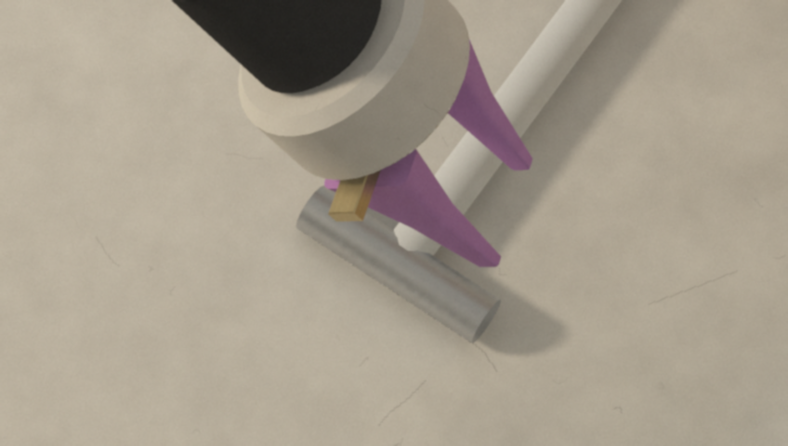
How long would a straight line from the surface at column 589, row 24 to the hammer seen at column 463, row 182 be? It's about 0.11 m.
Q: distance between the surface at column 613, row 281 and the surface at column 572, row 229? roughly 0.04 m
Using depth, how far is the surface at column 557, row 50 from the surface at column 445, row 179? About 0.09 m apart.
